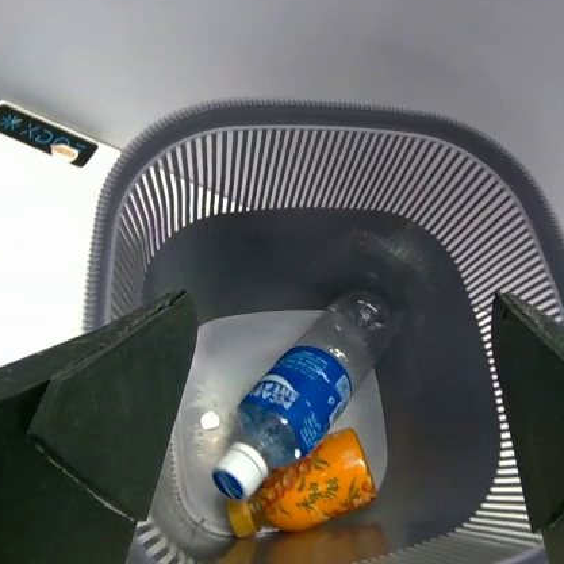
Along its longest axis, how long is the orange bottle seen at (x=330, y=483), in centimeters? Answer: 11.7 cm
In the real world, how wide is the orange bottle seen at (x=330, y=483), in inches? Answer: 1.9 in
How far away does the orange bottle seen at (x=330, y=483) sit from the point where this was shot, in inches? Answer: 16.2 in
